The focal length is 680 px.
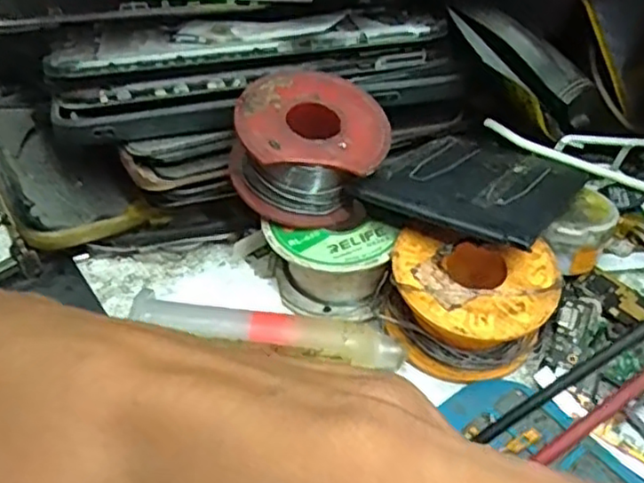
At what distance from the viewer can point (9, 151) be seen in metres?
0.257

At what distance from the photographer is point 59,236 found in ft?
0.804

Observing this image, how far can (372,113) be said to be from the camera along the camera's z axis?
0.776ft

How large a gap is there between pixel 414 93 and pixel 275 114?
64mm

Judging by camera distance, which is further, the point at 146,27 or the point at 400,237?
the point at 146,27

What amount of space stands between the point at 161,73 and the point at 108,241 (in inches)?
2.59

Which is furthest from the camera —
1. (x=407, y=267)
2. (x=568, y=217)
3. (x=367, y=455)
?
(x=568, y=217)

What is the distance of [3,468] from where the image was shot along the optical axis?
0.113 m

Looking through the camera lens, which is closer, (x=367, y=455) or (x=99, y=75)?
(x=367, y=455)

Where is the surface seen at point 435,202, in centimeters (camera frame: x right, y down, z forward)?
(3.7, -1.2, 22.0)

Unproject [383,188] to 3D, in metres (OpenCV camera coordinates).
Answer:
(0.021, -0.018, 0.229)

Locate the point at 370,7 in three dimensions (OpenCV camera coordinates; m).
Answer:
(0.021, -0.101, 0.293)

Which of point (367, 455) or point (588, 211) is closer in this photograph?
point (367, 455)

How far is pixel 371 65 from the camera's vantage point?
0.872ft

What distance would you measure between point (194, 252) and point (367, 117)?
85mm

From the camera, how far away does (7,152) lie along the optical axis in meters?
0.254

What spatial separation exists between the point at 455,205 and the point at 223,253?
9.5 centimetres

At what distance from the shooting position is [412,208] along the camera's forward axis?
0.717 feet

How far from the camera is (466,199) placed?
222 mm

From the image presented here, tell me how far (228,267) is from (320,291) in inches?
1.59

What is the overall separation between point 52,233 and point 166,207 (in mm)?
42

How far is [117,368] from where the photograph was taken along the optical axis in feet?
0.399

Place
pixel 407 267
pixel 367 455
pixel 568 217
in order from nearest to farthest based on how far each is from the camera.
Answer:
1. pixel 367 455
2. pixel 407 267
3. pixel 568 217
